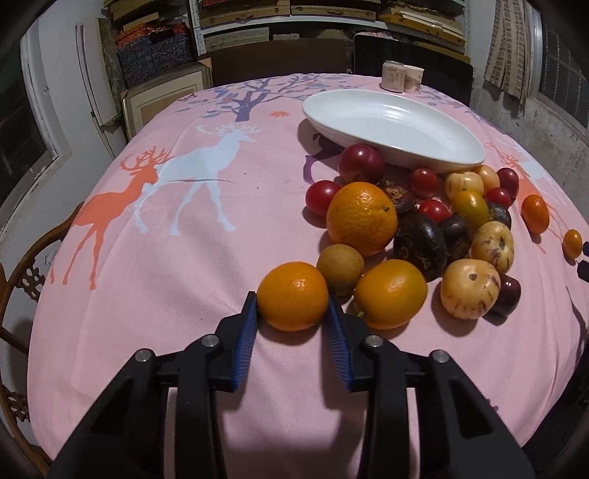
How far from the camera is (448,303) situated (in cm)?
10.4

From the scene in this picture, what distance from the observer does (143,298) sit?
128mm

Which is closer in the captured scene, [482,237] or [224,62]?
[482,237]

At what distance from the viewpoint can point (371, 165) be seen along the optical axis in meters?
0.170

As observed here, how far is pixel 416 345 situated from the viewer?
4.11 inches

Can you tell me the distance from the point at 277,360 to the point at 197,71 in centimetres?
147.1

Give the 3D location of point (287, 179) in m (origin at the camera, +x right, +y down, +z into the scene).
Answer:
(-0.003, -0.059, 0.206)

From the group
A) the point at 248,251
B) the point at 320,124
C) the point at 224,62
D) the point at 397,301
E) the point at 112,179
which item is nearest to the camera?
the point at 397,301

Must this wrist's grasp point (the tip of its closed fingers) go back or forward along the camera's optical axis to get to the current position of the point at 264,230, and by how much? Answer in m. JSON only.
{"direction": "forward", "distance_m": 0.034}

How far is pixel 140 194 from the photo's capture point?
0.690 ft

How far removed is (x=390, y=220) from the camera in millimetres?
123

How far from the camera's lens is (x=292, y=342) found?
11.2 centimetres

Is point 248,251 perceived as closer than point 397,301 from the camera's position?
No

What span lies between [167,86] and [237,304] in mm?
1486

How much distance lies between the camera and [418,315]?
11.6cm

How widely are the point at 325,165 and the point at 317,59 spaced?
4.314ft

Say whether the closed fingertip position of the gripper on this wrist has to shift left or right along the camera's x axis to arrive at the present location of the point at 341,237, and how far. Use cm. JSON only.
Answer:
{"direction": "right", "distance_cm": 2.9}

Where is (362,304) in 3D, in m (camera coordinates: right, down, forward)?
(0.035, 0.031, 0.105)

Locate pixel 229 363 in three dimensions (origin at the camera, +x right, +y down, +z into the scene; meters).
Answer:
(-0.022, 0.042, 0.069)

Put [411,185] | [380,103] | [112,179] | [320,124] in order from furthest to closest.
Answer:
[380,103]
[112,179]
[320,124]
[411,185]

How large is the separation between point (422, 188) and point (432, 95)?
0.577 metres

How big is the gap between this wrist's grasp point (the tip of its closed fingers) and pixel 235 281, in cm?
3.7

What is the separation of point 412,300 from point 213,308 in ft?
0.359

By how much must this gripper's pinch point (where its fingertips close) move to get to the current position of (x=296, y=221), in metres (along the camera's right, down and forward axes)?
(0.004, -0.051, 0.041)

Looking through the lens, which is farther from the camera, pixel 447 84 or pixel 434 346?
pixel 447 84

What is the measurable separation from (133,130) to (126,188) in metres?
1.384

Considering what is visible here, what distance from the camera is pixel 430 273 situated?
11.1 cm
